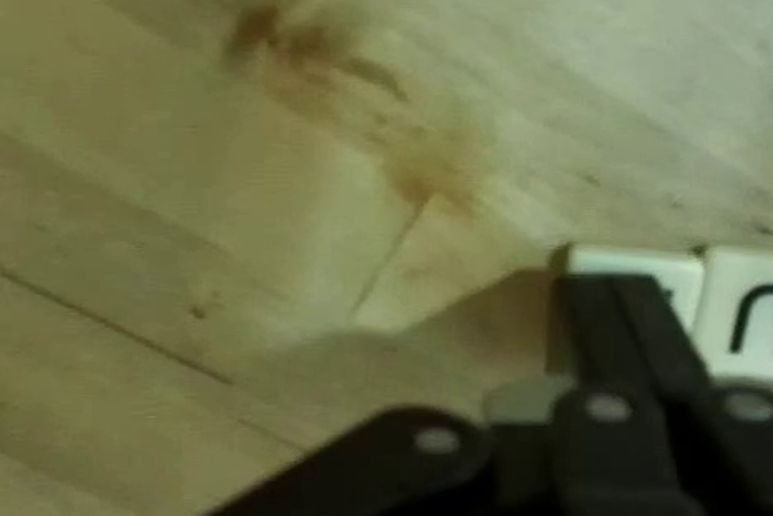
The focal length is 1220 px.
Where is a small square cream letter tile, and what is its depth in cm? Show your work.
Pixel: (682, 275)
Edges: (589, 244), (700, 299)
Span in pixels = sqrt((700 - 589)^2 + (299 - 244)^2) = 124 px
Actual span ≈ 1.7 cm
Distance = focal length * actual span / span in pixels = 1220 * 1.7 / 124 = 16.7 cm
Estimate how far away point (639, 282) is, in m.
0.164
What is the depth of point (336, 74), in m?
0.162
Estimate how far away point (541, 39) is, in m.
0.160
